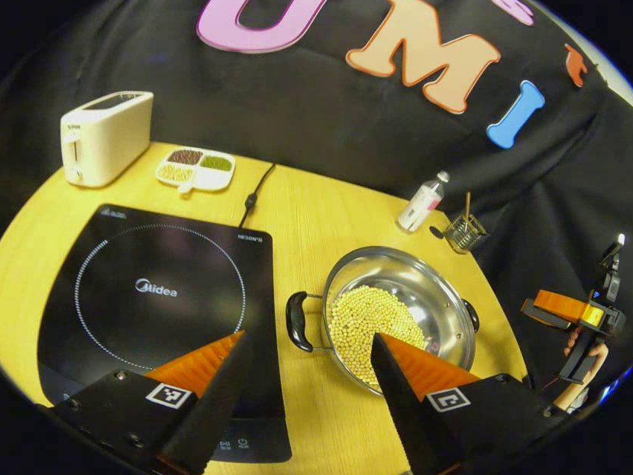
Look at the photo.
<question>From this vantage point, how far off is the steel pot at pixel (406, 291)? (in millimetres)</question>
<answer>375</answer>
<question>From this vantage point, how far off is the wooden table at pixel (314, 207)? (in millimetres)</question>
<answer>524</answer>
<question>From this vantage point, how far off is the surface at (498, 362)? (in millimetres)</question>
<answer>357</answer>
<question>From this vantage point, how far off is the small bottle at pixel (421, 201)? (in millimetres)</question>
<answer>520</answer>
